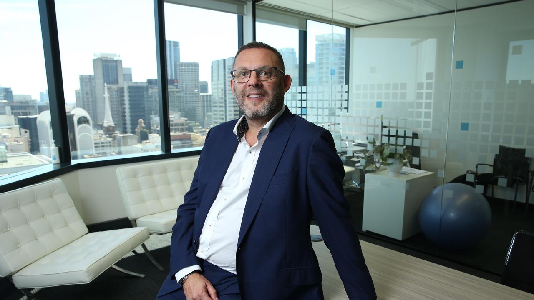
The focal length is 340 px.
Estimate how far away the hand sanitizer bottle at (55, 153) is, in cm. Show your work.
Endpoints: (53, 140), (55, 163)
Real size ≈ 23.6 cm
Apparent size = √((55 − 53)² + (163 − 140)²) = 23 px
Distance from the camera = focal length × real size ÷ apparent size = 340 × 23.6 ÷ 23 = 348.9 cm
